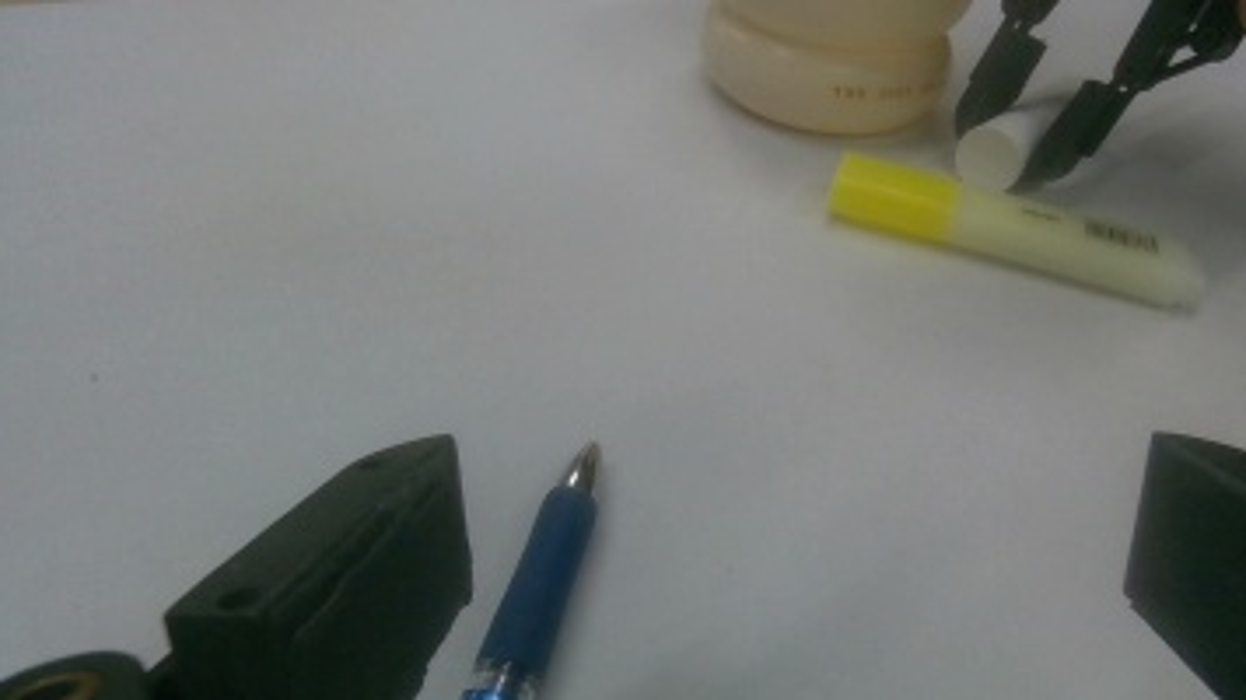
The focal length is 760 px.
What size is the yellow highlighter along its longest edge (cm)? Digits only.
Answer: 11.9
In the real world, how wide is the yellow highlighter (cm)? Digits only.
Answer: 2.0
